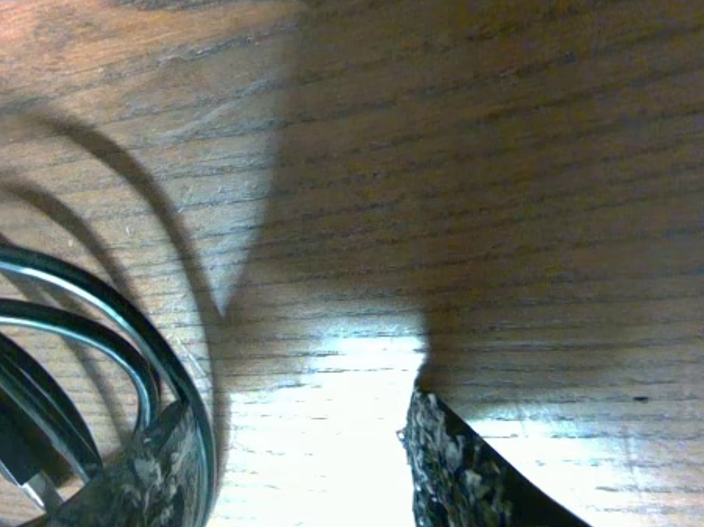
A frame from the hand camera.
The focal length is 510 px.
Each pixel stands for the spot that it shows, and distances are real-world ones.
Estimate the distance that separates the point at x=389, y=389 and the point at x=626, y=173. A rough figure will do. -> Roughly 5 centimetres
In this photo, does the point at x=657, y=94 lie less than 15 centimetres from the point the shot was taken from? -> Yes
How far is the point at x=626, y=173 from me, looking through this camera? A rough figure will do. -> Roughly 8 centimetres
